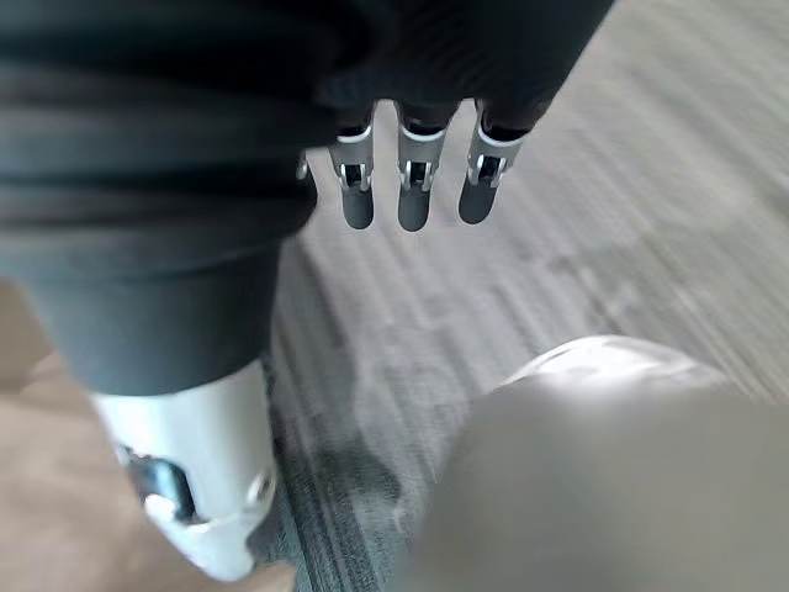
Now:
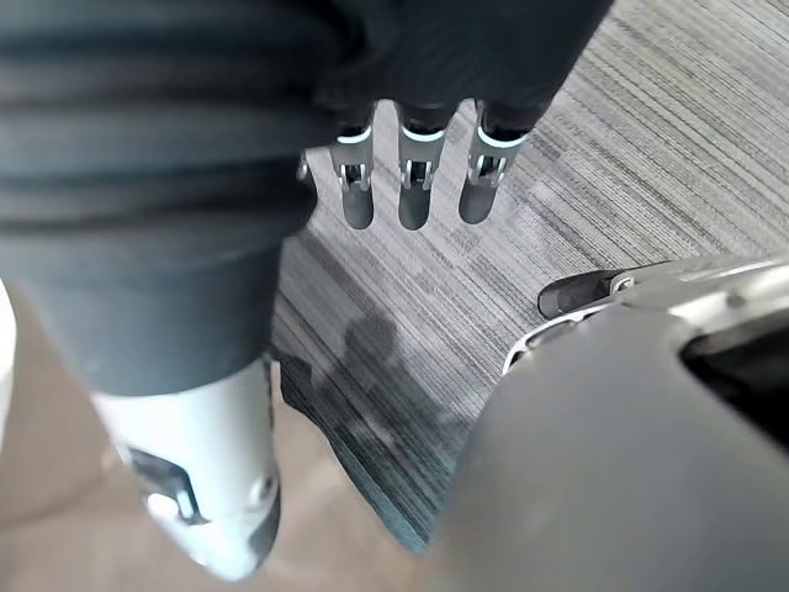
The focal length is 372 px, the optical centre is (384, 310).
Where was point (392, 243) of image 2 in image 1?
[392, 293]
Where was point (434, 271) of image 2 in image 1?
[419, 330]
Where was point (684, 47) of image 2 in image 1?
[708, 208]
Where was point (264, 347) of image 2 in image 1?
on the gripper
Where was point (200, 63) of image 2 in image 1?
on the gripper
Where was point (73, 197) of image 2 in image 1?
on the gripper
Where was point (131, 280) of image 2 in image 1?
on the gripper
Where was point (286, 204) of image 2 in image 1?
on the gripper
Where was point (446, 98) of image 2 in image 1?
on the gripper
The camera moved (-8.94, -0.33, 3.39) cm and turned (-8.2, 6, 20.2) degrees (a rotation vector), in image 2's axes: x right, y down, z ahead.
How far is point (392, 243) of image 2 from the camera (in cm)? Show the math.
Same point in image 1: (392, 293)
Lens distortion: small
Without the rotation = (392, 293) rotated by (8.2, -6, -20.2) degrees = (338, 245)
Shift in x = 338 − 392 = -54 px
Pixels from centre = 338 − 384 = -46 px
Depth = (focal length × move right − pixels from centre × move ahead) ÷ shift = (372 × (-8.94) − (-46) × 3.39) ÷ (-54) = (-3325.68 − (-155.94)) ÷ (-54) = -3169.74 ÷ (-54) = 58.7 cm
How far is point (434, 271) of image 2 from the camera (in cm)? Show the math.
Same point in image 1: (419, 330)
Lens distortion: small
Without the rotation = (419, 330) rotated by (8.2, -6, -20.2) degrees = (376, 271)
Shift in x = 376 − 434 = -58 px
Pixels from centre = 376 − 384 = -8 px
Depth = (focal length × move right − pixels from centre × move ahead) ÷ shift = (372 × (-8.94) − (-8) × 3.39) ÷ (-58) = (-3325.68 − (-27.12)) ÷ (-58) = -3298.56 ÷ (-58) = 56.9 cm
